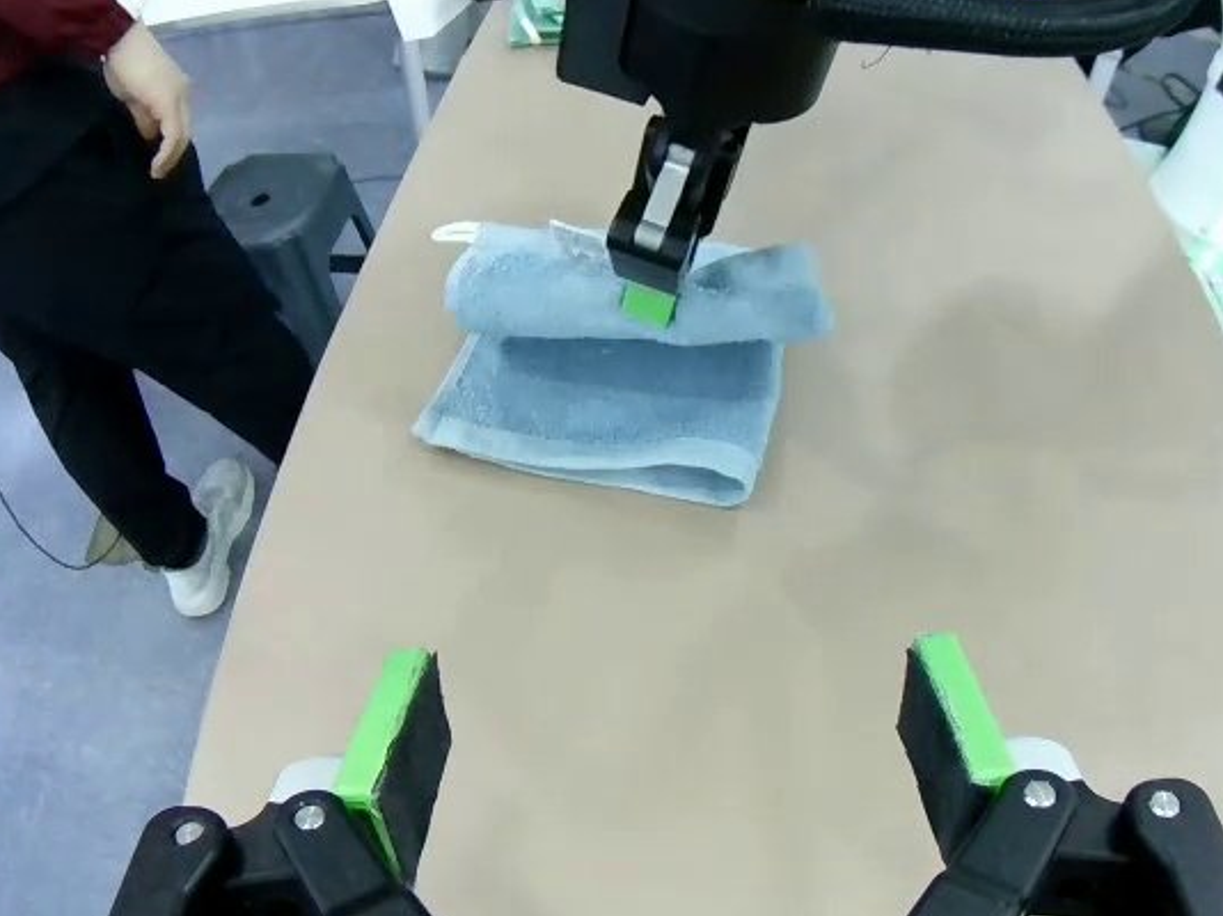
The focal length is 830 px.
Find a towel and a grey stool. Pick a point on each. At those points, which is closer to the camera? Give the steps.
Towel: at (562, 388), depth ≈ 44.6 cm
Grey stool: at (287, 204), depth ≈ 126.4 cm
Comparison: 44.6 < 126.4
Closer: towel
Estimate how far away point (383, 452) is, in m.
0.422
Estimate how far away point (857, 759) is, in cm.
33.5
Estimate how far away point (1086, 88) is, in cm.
70.7
